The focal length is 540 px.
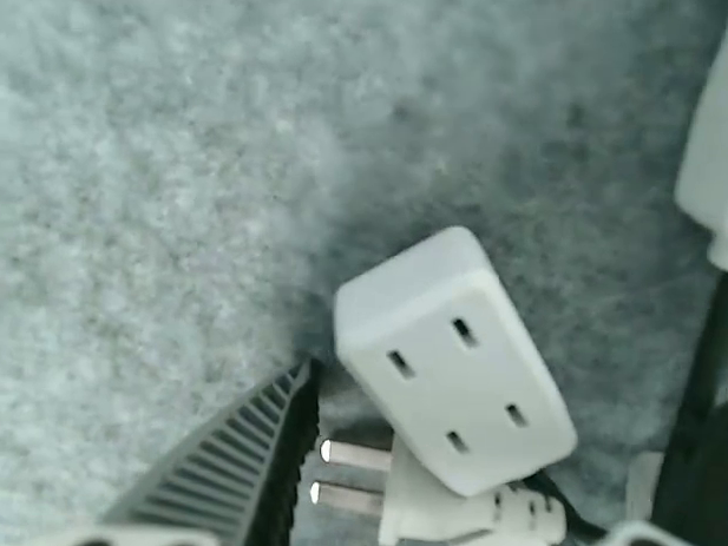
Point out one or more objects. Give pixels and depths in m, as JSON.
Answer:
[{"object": "loose plug", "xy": [438, 512], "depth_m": 0.119}, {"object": "white socket block", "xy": [450, 357], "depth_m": 0.095}]

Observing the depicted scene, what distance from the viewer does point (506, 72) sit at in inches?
3.66

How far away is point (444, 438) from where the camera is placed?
4.13 inches

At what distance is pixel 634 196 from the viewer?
10.4 cm

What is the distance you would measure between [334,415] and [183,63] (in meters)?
0.087

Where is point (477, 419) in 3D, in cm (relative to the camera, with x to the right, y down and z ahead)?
(2.1, 2.8, 10.2)

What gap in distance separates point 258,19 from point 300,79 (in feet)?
0.038

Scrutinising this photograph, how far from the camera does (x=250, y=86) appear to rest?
97 millimetres

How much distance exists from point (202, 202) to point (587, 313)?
8.6 cm

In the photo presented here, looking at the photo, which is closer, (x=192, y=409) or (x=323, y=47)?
(x=323, y=47)

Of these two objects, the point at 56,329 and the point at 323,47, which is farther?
the point at 56,329

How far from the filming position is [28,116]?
0.103m

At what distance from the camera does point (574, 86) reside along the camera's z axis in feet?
0.308

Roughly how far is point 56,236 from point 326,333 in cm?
6.3

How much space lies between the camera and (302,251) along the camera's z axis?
115 mm

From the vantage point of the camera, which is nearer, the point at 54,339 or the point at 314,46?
the point at 314,46

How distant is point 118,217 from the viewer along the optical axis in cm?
11.3

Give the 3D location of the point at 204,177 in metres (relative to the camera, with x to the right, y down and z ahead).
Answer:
(-0.032, -0.019, 0.107)
